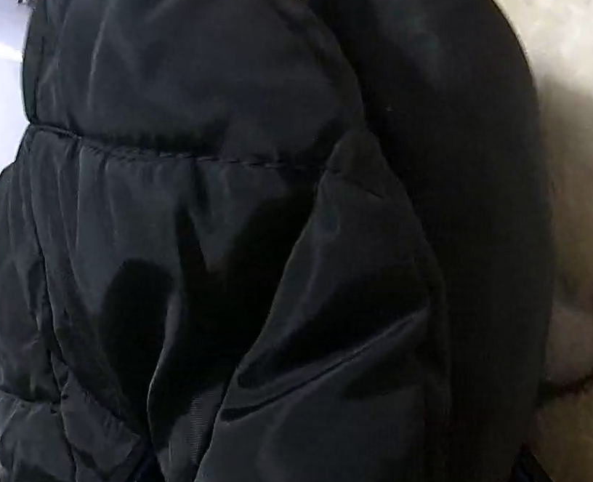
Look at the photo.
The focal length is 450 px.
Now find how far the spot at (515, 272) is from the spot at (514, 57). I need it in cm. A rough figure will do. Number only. 4
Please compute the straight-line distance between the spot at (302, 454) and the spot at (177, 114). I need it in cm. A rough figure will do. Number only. 6
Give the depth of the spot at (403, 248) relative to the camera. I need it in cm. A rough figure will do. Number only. 6
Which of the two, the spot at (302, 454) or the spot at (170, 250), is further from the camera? spot at (170, 250)
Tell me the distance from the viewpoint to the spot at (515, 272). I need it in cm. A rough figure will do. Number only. 7
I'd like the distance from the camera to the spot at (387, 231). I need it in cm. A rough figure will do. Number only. 6
